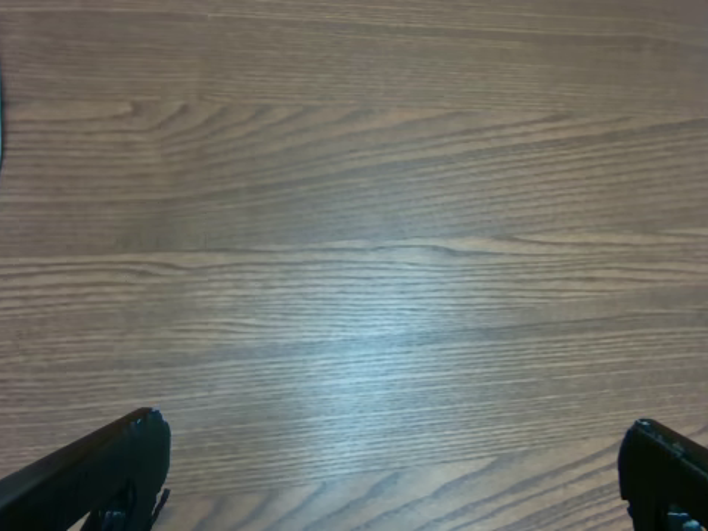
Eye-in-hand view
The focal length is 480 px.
- What's the front-to-back distance from pixel 130,247 to pixel 660,146, relative to the camera? Tell me briefly.
- Close to 9.1 centimeters.
- What's the front-to-back distance from pixel 207,348 to pixel 629,242, relative to the camera? Tell me briefly.
- Close to 6.8 centimeters.
- What's the front-to-back distance from pixel 216,427 to pixel 329,183, relative to the camera? Tell me briefly.
- Close to 6.6 centimeters.
- Estimate depth: pixel 360,252. Tell me briefly.
- Looks like 35.9 centimeters.
- How far do you reckon pixel 329,183 is from pixel 216,427? Tell me briefly.
- Roughly 19.0 centimeters.
